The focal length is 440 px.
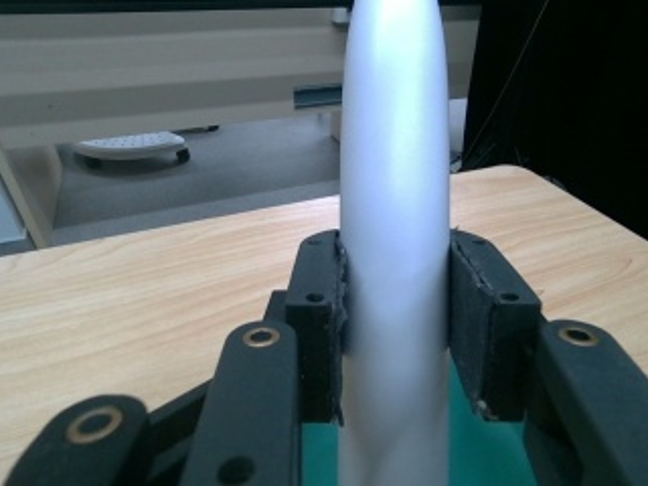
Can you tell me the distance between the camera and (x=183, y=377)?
0.830ft

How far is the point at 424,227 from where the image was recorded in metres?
0.091

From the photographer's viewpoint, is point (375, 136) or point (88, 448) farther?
point (375, 136)

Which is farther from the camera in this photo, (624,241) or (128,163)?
(128,163)

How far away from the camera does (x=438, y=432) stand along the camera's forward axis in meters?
0.093

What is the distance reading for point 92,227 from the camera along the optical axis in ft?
4.859

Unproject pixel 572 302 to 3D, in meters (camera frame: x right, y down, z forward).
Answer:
(0.176, 0.042, 0.301)

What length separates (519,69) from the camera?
1144mm

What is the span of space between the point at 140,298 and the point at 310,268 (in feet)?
0.832

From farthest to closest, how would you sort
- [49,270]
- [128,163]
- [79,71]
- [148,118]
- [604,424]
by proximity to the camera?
[128,163], [148,118], [79,71], [49,270], [604,424]

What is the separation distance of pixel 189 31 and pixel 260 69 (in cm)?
21.3

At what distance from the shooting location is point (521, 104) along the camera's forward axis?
1.194 metres

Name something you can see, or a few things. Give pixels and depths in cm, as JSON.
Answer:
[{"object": "white handle", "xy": [393, 252], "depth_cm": 9.0}]

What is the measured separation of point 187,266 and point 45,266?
105mm

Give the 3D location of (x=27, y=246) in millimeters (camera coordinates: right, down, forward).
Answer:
(-866, 9, 1324)

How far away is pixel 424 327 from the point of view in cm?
9.1

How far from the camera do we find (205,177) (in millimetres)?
1773

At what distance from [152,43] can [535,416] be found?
1316mm
